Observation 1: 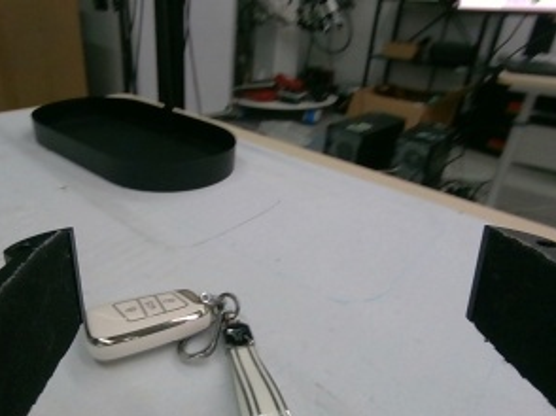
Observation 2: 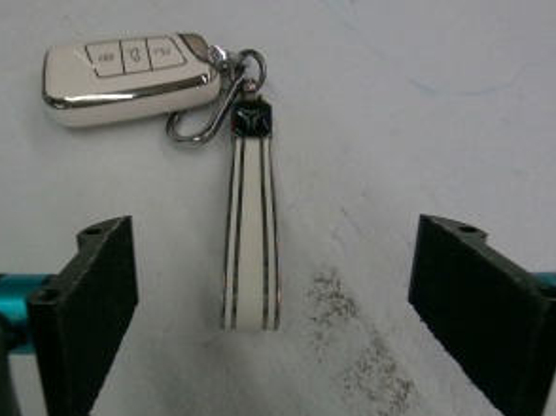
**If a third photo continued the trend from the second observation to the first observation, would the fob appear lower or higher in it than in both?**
lower

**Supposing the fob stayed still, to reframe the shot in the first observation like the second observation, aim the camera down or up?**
down

